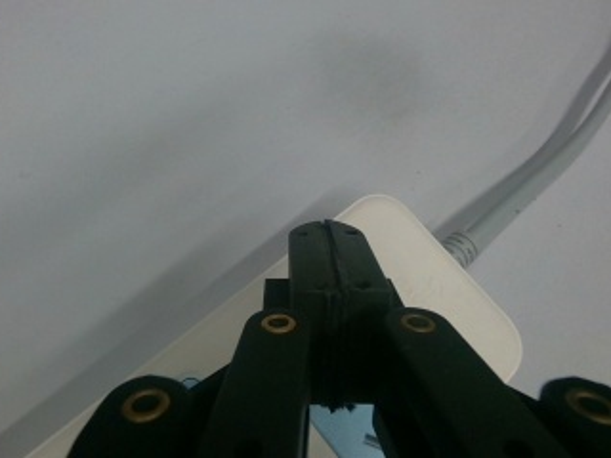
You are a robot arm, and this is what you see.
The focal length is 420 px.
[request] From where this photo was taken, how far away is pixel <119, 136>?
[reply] 16 centimetres.
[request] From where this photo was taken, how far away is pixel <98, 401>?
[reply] 13 centimetres.
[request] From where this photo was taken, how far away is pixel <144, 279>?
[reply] 14 centimetres.
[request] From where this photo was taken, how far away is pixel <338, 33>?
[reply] 20 centimetres.
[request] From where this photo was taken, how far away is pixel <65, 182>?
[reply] 15 centimetres.
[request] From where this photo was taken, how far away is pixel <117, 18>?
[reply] 18 centimetres.
